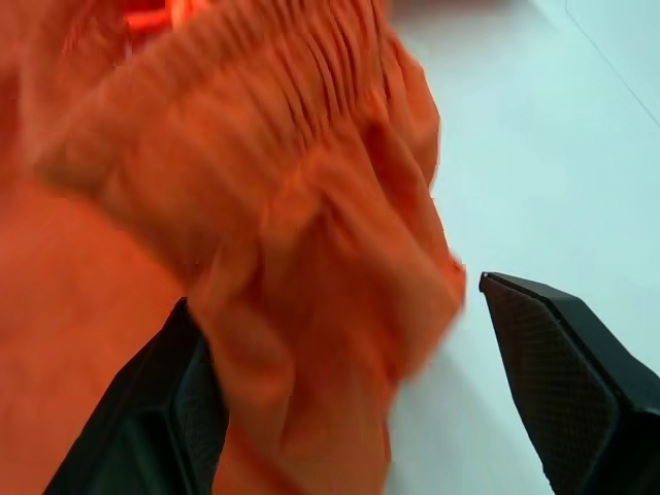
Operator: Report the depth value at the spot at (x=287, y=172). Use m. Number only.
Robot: 0.072
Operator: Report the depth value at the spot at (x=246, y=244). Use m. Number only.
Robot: 0.068
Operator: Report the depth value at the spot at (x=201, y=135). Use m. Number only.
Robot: 0.065
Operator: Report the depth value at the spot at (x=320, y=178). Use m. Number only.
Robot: 0.074
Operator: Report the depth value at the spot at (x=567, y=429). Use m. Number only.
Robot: 0.069
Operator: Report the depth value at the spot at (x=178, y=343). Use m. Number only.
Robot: 0.066
